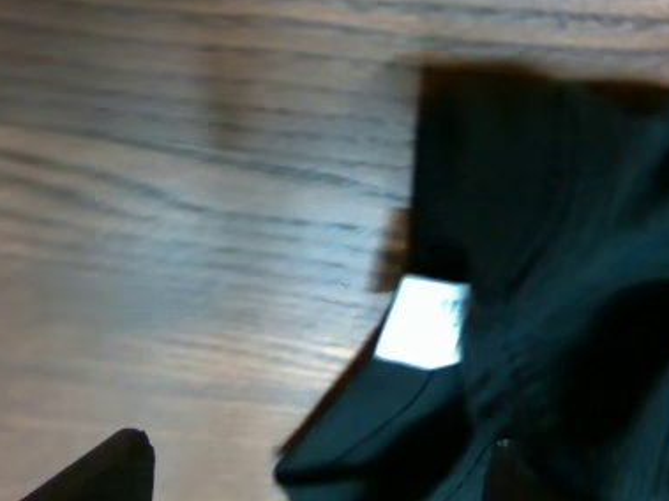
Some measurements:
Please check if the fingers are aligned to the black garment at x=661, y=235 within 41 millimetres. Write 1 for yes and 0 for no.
0

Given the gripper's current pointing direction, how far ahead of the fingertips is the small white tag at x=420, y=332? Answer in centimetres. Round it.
5

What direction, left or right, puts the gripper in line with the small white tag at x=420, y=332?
right

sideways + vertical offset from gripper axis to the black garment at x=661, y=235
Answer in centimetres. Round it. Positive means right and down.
8, -2

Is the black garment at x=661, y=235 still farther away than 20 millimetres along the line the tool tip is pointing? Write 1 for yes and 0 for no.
1

